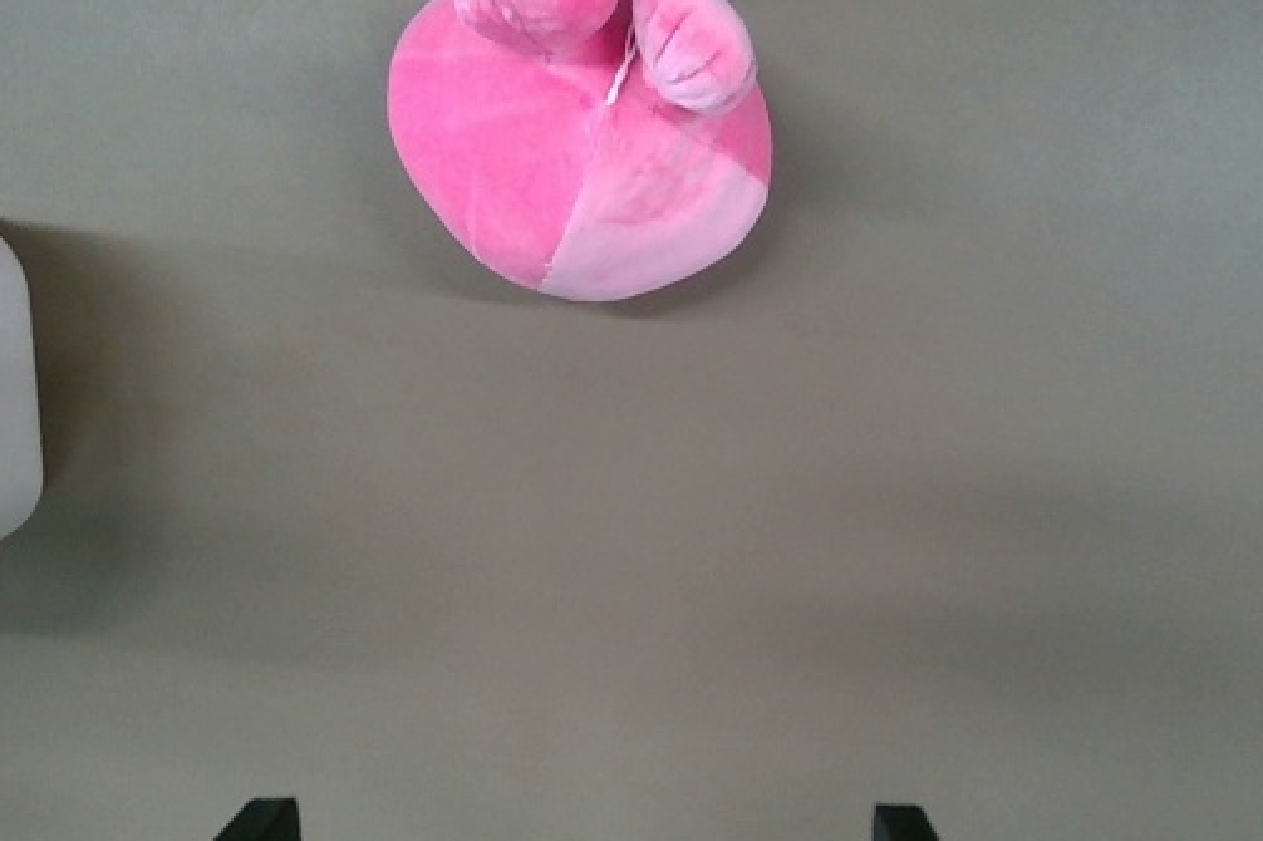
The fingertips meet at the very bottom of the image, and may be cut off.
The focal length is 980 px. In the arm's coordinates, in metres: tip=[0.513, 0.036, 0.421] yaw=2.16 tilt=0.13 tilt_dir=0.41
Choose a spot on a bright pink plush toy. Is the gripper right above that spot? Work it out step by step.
Bright pink plush toy: at (581, 126)
Where the gripper would land: (652, 403)
Offset right in the image ≈ -0.023 m
Offset up in the image ≈ 0.140 m
Image right, in the arm's axes = (cos(yaw), sin(yaw)) = (cos(2.16), sin(2.16)) = (-0.556, 0.831)
Image up, in the arm's axes = (-sin(yaw), cos(yaw)) = (-0.831, -0.556)
Move = offset right × image right + offset up × image up = -0.023 × (-0.556, 0.831) + 0.140 × (-0.831, -0.556) = (-0.104, -0.097) m
New position = tip + move = (0.513, 0.036) + (-0.104, -0.097) = (0.409, -0.061) m
Distance to move = √((-0.104)² + (-0.097)²) = 0.142 m
Lined up (within 0.02 m)? 0.142 ≥ 0.02, so no
